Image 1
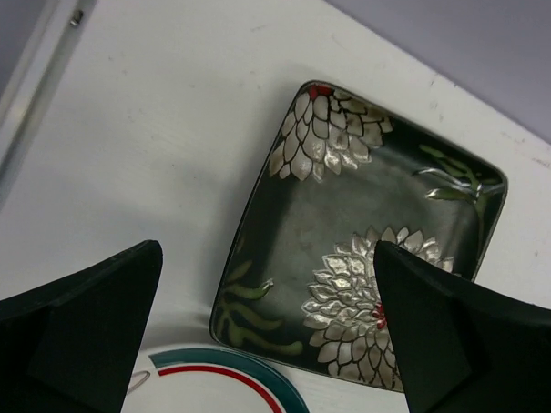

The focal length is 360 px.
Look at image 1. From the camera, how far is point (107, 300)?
10.5 cm.

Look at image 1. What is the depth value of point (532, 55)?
Depth: 25.1 cm.

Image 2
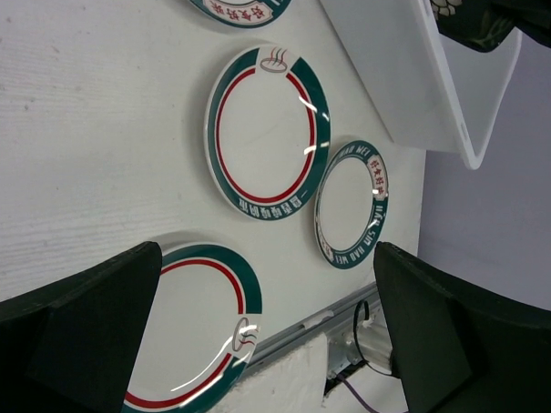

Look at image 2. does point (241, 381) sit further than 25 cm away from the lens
yep

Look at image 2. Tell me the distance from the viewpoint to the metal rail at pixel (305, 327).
I'd say 53.6 cm.

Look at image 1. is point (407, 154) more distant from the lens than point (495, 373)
yep

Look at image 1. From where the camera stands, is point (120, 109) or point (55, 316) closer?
Point (55, 316) is nearer.

